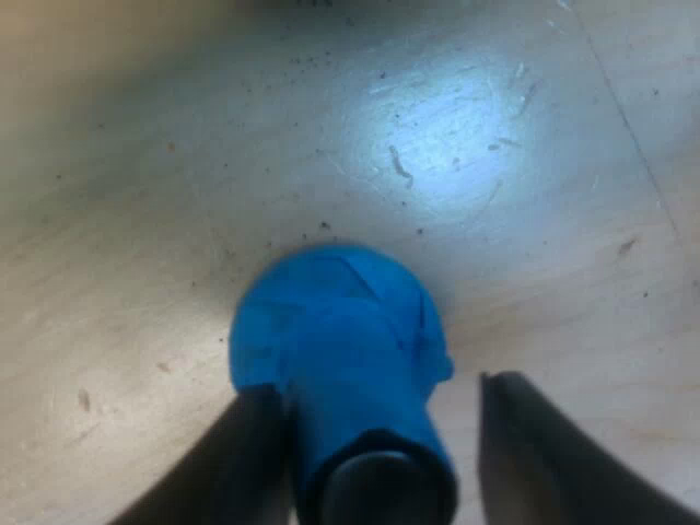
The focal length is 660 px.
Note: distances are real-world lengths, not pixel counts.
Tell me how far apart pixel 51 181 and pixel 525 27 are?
108mm

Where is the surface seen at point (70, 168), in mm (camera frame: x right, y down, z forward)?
(-62, -24, 144)

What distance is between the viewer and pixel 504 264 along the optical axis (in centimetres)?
16.2

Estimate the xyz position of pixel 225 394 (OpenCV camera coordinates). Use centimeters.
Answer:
(-3.3, 2.8, 16.3)

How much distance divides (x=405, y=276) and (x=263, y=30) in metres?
0.062

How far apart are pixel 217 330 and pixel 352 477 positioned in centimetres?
7.4

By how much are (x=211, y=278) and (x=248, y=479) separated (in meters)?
0.064

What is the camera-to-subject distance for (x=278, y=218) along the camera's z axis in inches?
5.98

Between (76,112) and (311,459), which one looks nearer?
(311,459)

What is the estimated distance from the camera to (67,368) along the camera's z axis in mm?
156

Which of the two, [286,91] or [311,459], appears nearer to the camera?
[311,459]

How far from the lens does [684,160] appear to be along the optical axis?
0.159 m

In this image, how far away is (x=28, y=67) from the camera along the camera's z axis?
137 mm

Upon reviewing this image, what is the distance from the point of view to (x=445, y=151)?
5.99 inches

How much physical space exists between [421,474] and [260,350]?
2.23 inches

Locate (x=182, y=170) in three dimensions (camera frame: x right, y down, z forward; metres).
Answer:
(-0.039, -0.024, 0.147)

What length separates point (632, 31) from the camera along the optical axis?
0.490 feet

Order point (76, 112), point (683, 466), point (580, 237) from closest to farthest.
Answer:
1. point (76, 112)
2. point (580, 237)
3. point (683, 466)

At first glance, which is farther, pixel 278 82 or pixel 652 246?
pixel 652 246

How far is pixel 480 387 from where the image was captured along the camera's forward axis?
170 mm

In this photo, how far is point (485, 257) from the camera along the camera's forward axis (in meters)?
0.160

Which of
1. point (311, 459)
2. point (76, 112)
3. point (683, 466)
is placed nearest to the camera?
point (311, 459)

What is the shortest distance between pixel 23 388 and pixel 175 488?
9.2 centimetres
